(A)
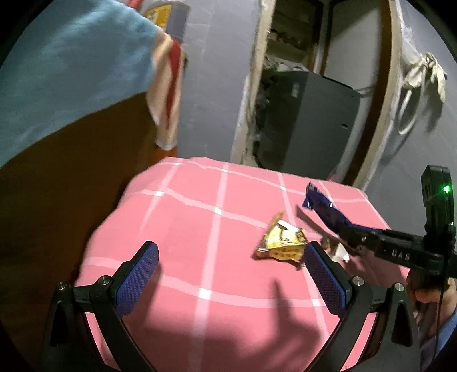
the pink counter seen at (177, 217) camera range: 17.4 centimeters
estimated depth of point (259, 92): 134.9 centimeters
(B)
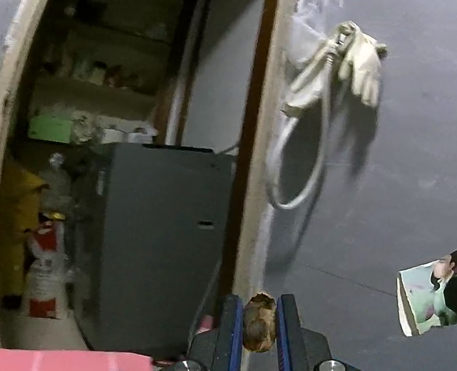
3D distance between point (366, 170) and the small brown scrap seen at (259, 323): 74.9 centimeters
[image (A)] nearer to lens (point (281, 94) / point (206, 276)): Point (206, 276)
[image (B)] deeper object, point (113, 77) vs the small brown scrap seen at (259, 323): Point (113, 77)
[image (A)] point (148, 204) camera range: 17.4 centimeters
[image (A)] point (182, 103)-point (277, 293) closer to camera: Point (277, 293)
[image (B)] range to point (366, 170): 77.5 centimeters
